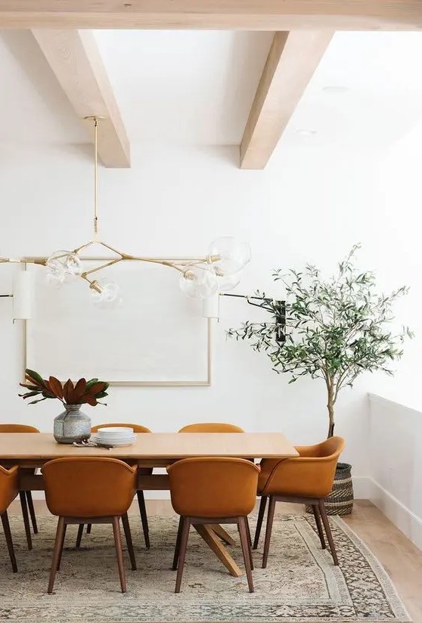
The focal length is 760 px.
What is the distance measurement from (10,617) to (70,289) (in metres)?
3.09

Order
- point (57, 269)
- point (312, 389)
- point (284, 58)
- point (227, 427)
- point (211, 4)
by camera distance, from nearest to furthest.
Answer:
point (211, 4) < point (284, 58) < point (57, 269) < point (227, 427) < point (312, 389)

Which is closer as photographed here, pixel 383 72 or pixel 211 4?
pixel 211 4

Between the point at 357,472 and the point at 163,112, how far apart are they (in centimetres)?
330

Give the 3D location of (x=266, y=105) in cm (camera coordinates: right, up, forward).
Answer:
(33, 121, 448)

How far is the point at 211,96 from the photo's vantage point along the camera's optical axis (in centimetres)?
490

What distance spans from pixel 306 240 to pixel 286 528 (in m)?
2.37

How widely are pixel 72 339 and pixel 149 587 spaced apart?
8.73ft

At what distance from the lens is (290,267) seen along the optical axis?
634cm

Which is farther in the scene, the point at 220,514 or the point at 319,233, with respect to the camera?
the point at 319,233

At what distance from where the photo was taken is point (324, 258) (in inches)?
250

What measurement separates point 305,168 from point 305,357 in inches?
65.2

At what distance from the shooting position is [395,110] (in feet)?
17.3

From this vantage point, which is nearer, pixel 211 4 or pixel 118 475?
pixel 211 4

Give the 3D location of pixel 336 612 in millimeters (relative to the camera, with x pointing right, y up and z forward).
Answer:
(612, -1461, 3715)

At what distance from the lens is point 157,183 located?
6.33 meters

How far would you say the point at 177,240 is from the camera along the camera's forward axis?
6.32 meters

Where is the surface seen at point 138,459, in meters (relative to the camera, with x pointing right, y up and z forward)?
(-0.41, -0.83, 4.30)

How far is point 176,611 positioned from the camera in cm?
372

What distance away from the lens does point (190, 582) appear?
4.11m

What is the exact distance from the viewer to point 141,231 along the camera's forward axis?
632 centimetres

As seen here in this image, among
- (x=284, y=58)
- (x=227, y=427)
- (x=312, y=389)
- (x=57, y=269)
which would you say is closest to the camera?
(x=284, y=58)

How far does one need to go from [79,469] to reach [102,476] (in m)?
0.13
